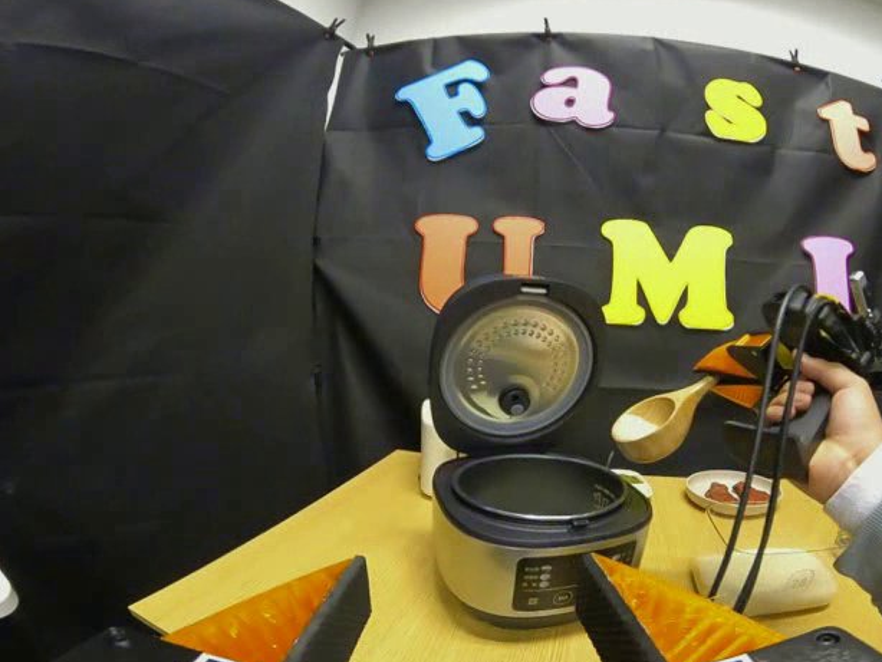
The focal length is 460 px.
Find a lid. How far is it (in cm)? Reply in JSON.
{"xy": [516, 323], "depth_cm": 51.2}
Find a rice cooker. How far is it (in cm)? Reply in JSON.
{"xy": [516, 402], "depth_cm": 55.9}
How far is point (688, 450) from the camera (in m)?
1.039
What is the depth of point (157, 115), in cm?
59.9
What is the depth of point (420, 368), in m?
1.088
